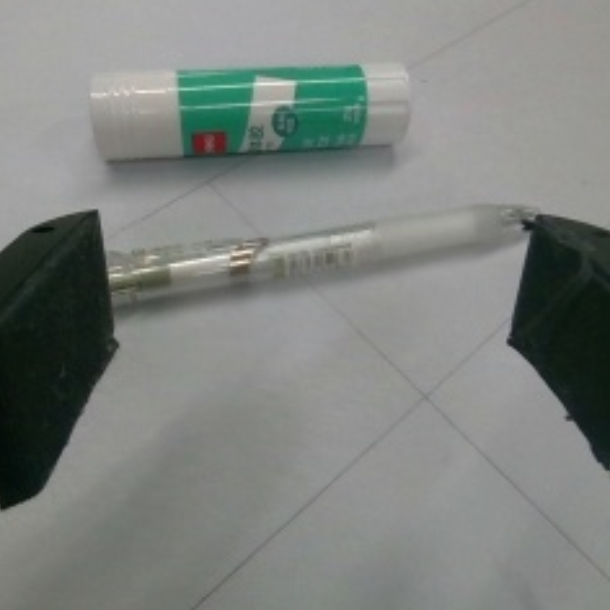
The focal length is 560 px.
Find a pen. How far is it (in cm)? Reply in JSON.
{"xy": [161, 270], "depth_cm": 14.9}
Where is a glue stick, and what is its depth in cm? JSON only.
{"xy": [169, 112], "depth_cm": 16.4}
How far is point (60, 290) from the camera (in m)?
0.087
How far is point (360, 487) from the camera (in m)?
0.131
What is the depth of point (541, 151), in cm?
19.3
